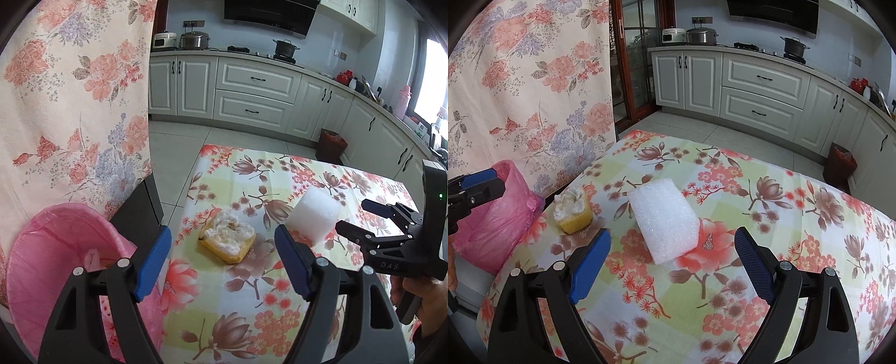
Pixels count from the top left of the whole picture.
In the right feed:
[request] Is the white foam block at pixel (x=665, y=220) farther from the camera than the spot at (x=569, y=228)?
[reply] No
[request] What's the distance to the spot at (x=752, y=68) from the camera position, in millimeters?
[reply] ~1027mm
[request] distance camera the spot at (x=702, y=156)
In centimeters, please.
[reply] ~30.2cm
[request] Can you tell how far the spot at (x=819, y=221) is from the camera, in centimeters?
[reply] ~18.8cm
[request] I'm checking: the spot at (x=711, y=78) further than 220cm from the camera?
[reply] No
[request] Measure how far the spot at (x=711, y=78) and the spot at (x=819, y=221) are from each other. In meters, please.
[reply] ~1.491m
